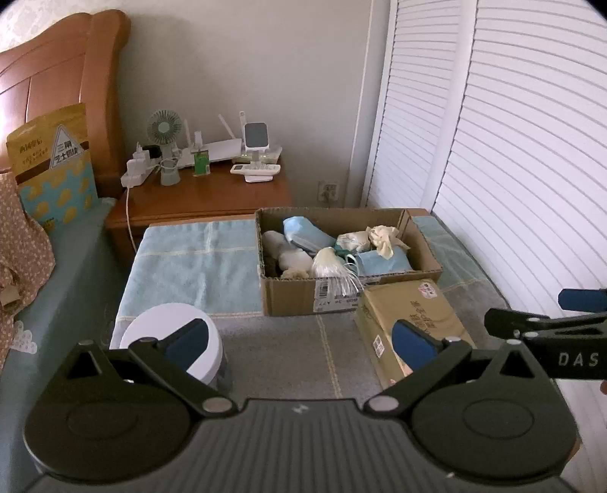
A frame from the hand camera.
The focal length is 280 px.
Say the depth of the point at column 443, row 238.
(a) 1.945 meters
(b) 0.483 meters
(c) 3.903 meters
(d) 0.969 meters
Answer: b
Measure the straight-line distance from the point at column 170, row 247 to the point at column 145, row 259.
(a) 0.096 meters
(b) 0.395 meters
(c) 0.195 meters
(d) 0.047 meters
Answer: d
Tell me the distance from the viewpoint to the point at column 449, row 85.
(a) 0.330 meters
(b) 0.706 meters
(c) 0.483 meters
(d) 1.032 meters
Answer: c
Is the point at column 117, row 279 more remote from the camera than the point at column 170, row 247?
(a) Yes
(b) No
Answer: a
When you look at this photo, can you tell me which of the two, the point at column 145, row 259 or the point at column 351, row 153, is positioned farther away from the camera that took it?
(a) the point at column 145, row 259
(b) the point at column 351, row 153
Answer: b
